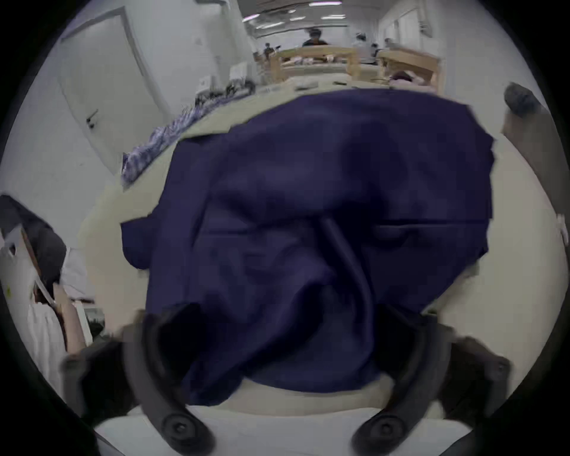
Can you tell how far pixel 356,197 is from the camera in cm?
10 centimeters, roughly.
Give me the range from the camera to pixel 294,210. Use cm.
Roughly 10 centimeters from the viewpoint.
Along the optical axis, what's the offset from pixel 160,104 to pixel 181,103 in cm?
by 21 centimeters
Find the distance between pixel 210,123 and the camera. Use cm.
37 centimeters or so.
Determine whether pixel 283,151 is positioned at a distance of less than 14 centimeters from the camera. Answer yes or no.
yes
